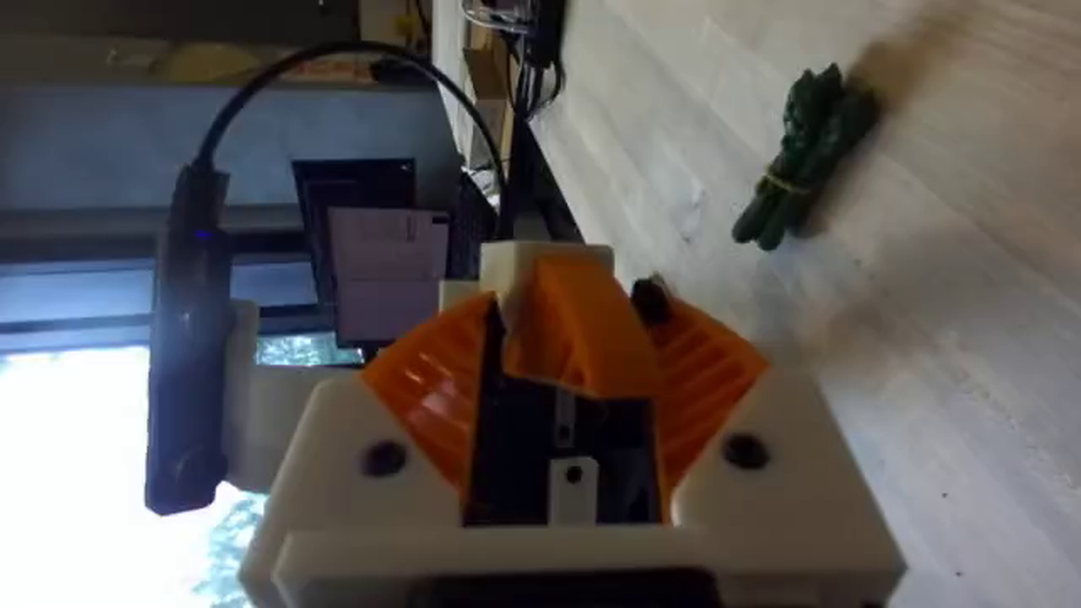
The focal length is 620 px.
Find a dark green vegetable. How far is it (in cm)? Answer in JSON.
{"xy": [831, 110], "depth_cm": 27.5}
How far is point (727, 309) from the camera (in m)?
0.392
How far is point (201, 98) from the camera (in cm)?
265.8
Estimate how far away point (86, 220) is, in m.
2.754
